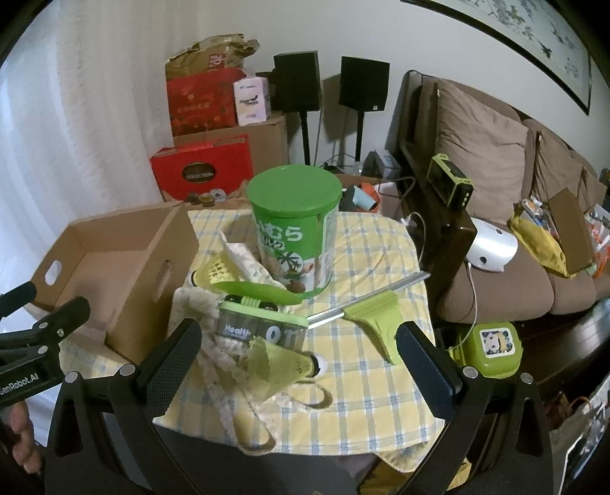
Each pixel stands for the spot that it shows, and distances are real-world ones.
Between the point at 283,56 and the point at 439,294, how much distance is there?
873mm

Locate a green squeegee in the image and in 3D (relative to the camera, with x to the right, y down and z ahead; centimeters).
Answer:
(375, 318), at (9.0, 7.7, 25.8)

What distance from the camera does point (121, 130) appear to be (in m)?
0.39

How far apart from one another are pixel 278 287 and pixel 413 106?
1043 mm

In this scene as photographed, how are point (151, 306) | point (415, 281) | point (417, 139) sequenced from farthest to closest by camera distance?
point (417, 139), point (415, 281), point (151, 306)

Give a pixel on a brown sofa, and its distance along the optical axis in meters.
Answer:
(495,213), 0.705 meters

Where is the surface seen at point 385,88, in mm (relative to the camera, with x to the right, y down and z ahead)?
(337, -646, 709)

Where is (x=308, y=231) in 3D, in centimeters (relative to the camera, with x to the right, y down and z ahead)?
(0.9, -2.1, 23.1)

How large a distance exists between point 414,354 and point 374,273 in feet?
0.85

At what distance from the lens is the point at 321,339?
269mm

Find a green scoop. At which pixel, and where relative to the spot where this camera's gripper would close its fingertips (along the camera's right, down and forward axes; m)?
[255,289], offset (-0.053, 0.007, 0.143)

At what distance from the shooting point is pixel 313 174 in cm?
26.1

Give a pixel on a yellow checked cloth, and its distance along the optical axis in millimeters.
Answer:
(362, 385), 224 millimeters

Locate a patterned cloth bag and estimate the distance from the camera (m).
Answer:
(190, 305), 0.276 m

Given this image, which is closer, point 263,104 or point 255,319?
point 255,319

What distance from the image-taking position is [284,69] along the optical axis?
59.1cm

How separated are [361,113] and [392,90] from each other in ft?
0.82

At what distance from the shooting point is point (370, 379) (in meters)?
0.23

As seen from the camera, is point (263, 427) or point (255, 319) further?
point (255, 319)

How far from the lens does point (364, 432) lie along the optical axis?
18.3 centimetres

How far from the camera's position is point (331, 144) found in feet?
3.48

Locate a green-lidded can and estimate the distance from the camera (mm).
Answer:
[295,232], 229 mm

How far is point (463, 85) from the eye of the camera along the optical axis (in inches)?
24.35
